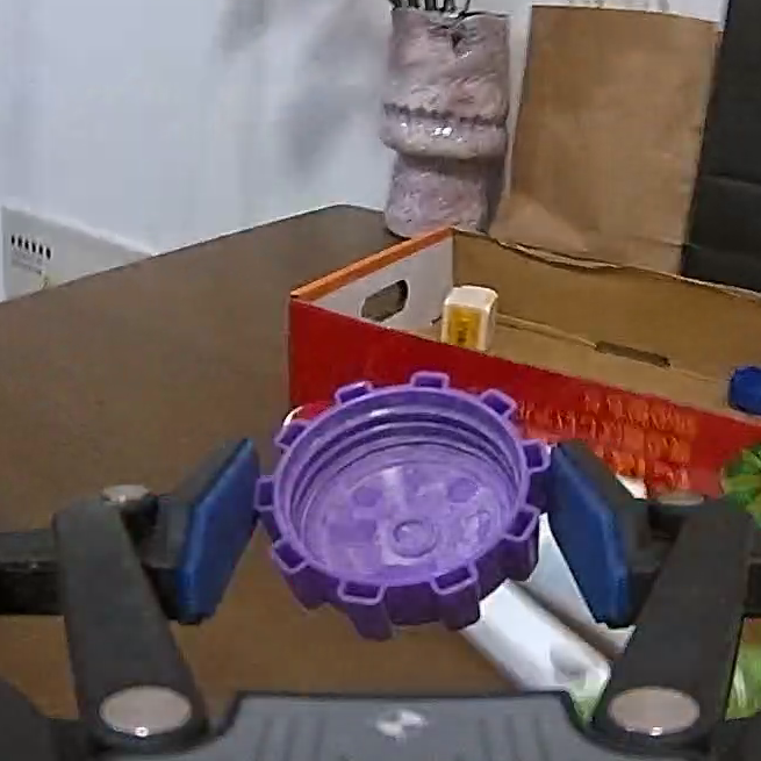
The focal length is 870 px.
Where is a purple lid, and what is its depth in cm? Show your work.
Location: (399, 503)
Endpoints: (265, 525), (543, 485)
Apparent span = sqrt((543 - 265)^2 + (525 - 485)^2) = 281 px
True span ≈ 4.3 cm
Depth = focal length * true span / apparent span = 870 * 4.3 / 281 = 13.3 cm
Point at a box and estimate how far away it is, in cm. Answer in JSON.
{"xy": [611, 357], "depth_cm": 64.7}
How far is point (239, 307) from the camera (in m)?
0.69
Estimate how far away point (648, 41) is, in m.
0.80
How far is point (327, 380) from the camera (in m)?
0.51
